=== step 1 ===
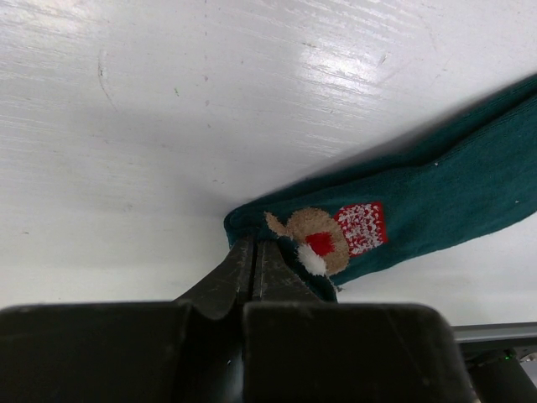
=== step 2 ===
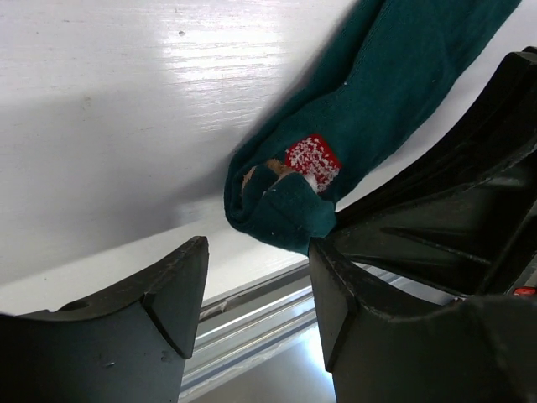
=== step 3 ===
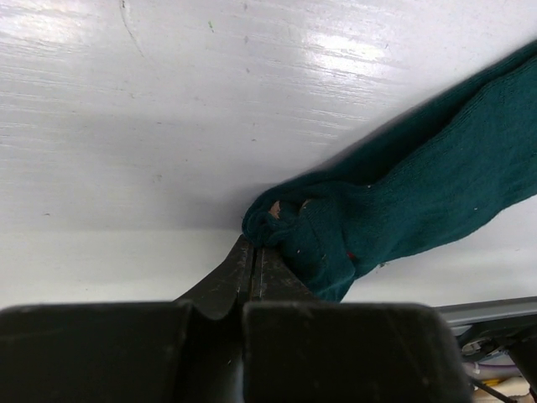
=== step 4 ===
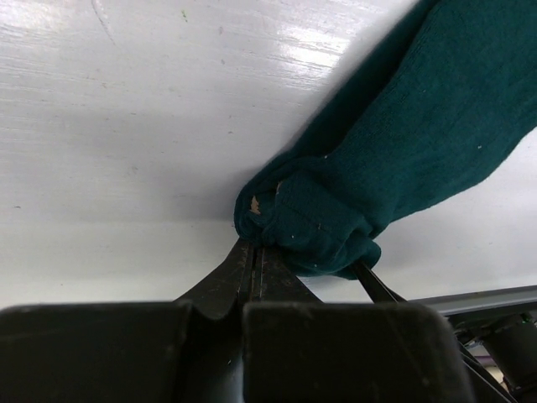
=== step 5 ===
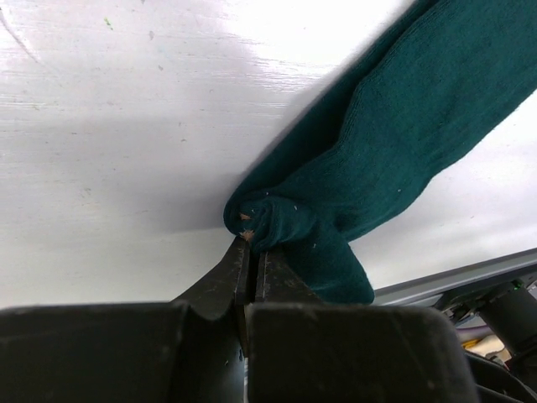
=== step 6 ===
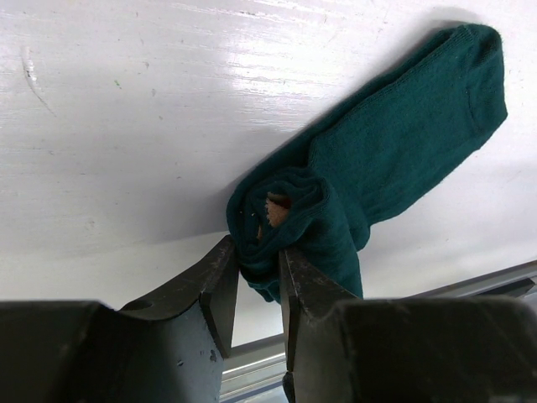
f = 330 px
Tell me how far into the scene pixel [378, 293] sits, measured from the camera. 276mm
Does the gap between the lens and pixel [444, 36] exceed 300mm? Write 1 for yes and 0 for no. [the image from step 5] 0
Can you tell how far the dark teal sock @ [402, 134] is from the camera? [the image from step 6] 150mm
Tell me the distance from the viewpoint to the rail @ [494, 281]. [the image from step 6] 373mm
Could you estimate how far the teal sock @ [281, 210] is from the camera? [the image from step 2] 143mm
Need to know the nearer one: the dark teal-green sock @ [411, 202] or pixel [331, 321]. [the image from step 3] pixel [331, 321]
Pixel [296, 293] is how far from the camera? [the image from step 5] 82mm
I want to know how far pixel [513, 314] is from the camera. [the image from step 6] 33mm
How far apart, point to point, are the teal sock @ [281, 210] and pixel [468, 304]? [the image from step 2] 106mm
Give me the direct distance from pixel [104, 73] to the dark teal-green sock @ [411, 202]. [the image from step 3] 126mm
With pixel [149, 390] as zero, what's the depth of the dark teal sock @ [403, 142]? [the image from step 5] 114mm
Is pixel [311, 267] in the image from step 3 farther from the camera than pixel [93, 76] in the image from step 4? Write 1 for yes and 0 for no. 1
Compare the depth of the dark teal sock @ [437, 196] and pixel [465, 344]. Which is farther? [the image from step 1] pixel [465, 344]
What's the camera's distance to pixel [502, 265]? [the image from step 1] 246mm
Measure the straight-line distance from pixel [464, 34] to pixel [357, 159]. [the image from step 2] 81mm
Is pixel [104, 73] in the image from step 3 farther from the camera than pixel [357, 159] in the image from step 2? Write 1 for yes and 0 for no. 0
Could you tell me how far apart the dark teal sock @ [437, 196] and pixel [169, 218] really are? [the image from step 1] 126mm
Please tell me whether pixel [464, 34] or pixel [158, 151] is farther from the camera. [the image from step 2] pixel [464, 34]
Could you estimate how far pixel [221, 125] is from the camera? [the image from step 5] 115mm
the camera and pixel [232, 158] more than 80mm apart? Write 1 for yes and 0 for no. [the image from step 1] 1
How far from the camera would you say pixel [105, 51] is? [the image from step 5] 87mm
